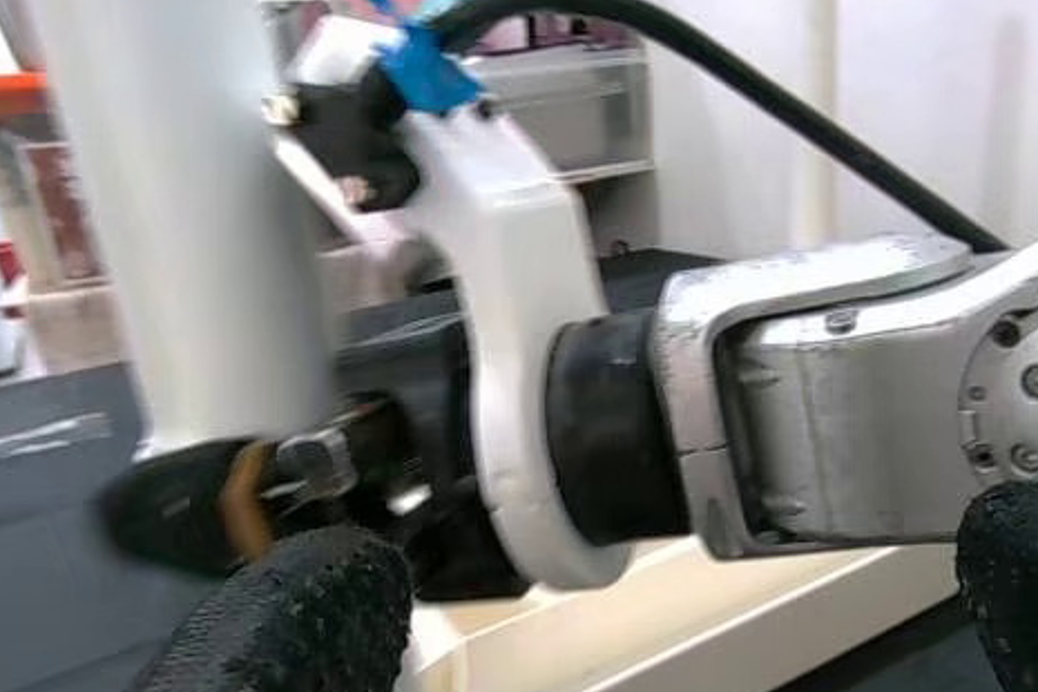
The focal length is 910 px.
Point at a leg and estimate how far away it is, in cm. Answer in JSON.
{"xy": [148, 166], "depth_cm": 18.7}
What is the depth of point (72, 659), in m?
0.376
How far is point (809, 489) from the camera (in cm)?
16.6
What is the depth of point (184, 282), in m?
0.193
